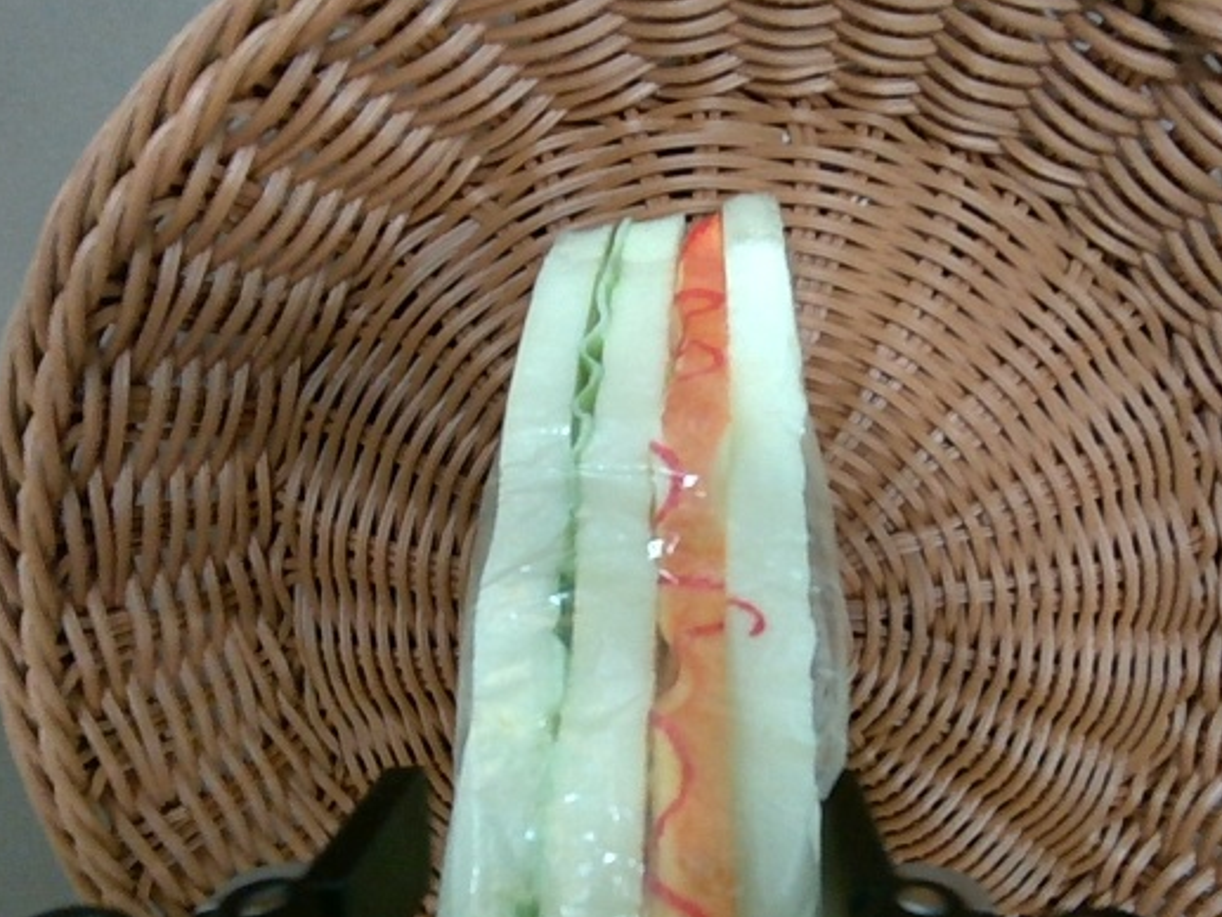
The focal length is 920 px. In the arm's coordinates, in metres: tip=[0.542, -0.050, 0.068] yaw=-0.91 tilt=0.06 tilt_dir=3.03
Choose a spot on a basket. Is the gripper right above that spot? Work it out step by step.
Basket: pixel (1109, 185)
Going straight down, the gripper lands at: (626, 804)
Gap right in the image ≈ 0.094 m
Gap up in the image ≈ 0.109 m
Image right, in the arm's axes = (cos(yaw), sin(yaw)) = (cos(-0.91), sin(-0.91)) = (0.614, -0.790)
Image up, in the arm's axes = (-sin(yaw), cos(yaw)) = (0.790, 0.614)
Move = gap right * image right + gap up * image up = 0.094 * (0.614, -0.790) + 0.109 * (0.790, 0.614) = (0.144, -0.007) m
Target = tip + move = (0.542, -0.050) + (0.144, -0.007) = (0.686, -0.057) m
Length of the move = sqrt(0.144^2 + (-0.007)^2) = 0.144 m
Lined up (within 0.02 m)? 0.144 >= 0.02, so no
